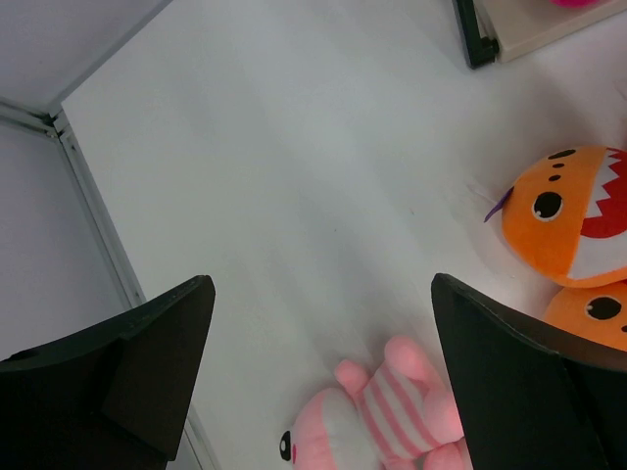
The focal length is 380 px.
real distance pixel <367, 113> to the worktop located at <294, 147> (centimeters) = 9.4
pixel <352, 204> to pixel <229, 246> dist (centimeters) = 16.1
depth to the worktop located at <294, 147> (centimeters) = 45.4
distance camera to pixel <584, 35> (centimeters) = 36.5
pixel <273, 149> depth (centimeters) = 46.2
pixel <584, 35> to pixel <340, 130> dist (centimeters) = 25.3
